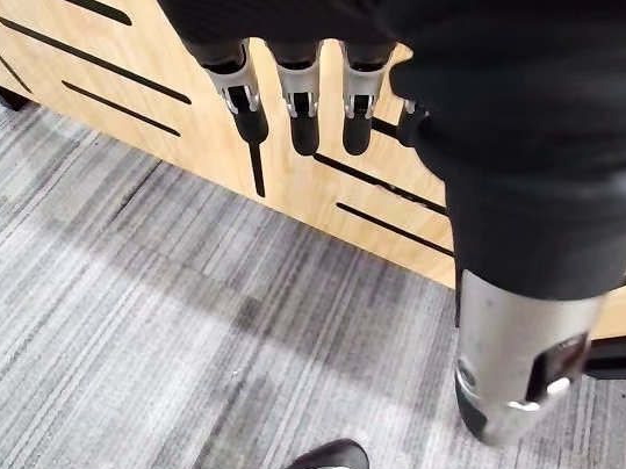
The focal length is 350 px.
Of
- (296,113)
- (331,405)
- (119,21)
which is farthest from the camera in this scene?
(331,405)

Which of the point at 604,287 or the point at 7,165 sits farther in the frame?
the point at 7,165

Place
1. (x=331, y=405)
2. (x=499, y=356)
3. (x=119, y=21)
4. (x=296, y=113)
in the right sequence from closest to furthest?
1. (x=499, y=356)
2. (x=296, y=113)
3. (x=119, y=21)
4. (x=331, y=405)

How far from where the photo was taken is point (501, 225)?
0.063 metres

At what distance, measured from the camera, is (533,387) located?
90mm

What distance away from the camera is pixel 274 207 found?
0.584 meters

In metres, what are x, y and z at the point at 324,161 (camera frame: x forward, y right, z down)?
(0.418, 0.015, -0.087)

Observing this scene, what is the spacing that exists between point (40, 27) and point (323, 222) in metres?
0.417

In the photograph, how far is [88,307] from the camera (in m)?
0.594

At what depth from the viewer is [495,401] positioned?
101 millimetres

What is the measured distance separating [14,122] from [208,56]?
827mm

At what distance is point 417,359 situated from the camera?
58.7 centimetres

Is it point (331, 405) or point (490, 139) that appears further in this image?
point (331, 405)

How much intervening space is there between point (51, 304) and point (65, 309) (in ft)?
0.079

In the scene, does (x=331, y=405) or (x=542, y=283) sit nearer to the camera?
(x=542, y=283)

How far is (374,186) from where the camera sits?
0.419 meters

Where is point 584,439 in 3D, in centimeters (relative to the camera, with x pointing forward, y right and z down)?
(54.8, 45.1, 34.1)

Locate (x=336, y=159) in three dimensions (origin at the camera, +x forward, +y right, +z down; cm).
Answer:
(40.5, 2.8, -8.7)

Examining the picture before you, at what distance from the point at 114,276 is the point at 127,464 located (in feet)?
0.919

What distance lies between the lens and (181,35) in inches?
3.70

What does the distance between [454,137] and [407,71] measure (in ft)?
0.050

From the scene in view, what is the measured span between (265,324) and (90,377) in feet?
0.867

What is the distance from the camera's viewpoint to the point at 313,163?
431mm
